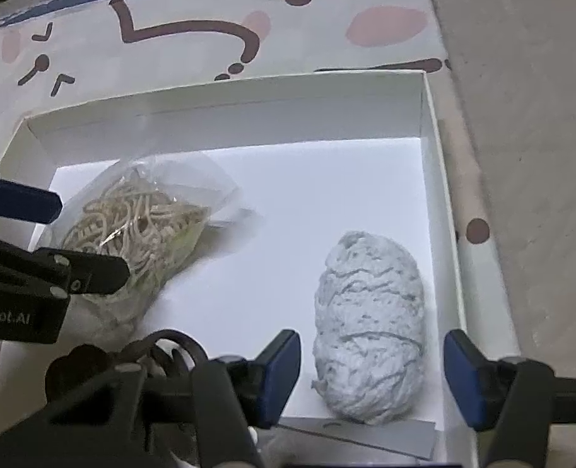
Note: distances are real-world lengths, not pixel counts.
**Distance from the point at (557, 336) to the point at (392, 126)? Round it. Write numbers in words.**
Six inches.

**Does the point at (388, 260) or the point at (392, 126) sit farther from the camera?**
The point at (392, 126).

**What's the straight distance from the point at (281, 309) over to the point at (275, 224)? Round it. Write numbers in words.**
Two inches.

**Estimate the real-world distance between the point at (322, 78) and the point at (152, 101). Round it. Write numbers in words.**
Four inches.

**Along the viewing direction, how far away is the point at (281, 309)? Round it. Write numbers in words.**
Nine inches.

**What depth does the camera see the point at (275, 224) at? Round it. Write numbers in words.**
Ten inches.

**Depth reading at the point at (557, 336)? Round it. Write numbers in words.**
Eight inches.

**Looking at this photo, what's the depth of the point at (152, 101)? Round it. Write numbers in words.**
Eleven inches.

